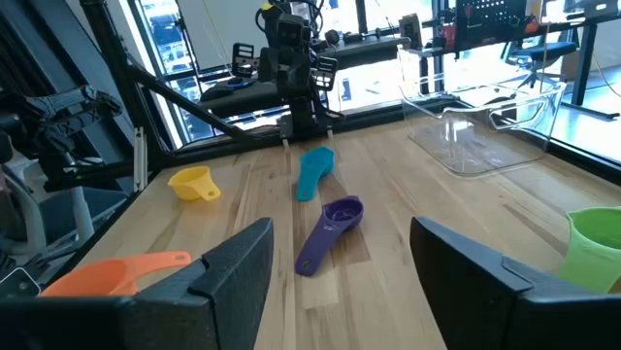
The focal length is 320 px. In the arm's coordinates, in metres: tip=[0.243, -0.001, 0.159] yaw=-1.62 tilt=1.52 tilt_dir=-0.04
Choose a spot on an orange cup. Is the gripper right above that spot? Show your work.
Orange cup: pixel (104, 278)
Going straight down, the gripper lands: below the image
Error right in the image ≈ -0.260 m
Error up in the image ≈ 0.164 m
Image right, in the arm's axes = (cos(yaw), sin(yaw)) = (cos(-1.62), sin(-1.62)) = (-0.049, -0.999)
Image up, in the arm's axes = (-sin(yaw), cos(yaw)) = (0.999, -0.049)
Move = error right · image right + error up · image up = -0.260 · (-0.049, -0.999) + 0.164 · (0.999, -0.049) = (0.177, 0.252) m
Target = tip + move = (0.243, -0.001) + (0.177, 0.252) = (0.420, 0.251) m
Length of the move = √(0.177² + 0.252²) = 0.308 m
Lined up (within 0.02 m)? 0.308 ≥ 0.02, so no
